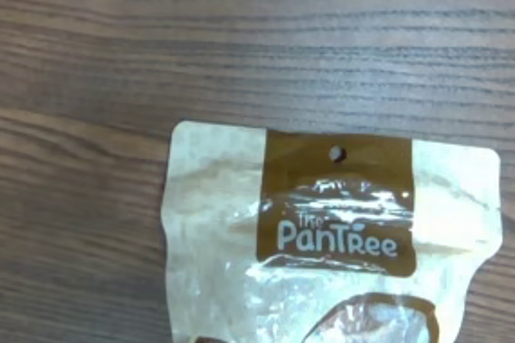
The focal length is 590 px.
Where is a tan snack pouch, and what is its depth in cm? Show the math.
Position in the image: (337, 228)
Opposite edges: (168, 292), (465, 292)
Size in pixels = 465 - 168 = 297 px
True size ≈ 13.9 cm
Distance from the camera = focal length × true size / size in pixels = 590 × 13.9 / 297 = 27.6 cm
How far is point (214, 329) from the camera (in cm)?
27.2
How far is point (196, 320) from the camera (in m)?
0.278
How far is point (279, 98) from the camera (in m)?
0.276
